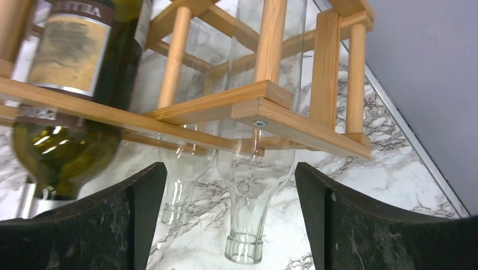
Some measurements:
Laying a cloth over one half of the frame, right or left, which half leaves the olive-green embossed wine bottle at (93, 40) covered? left
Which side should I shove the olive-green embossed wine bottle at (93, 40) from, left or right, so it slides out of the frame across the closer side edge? right
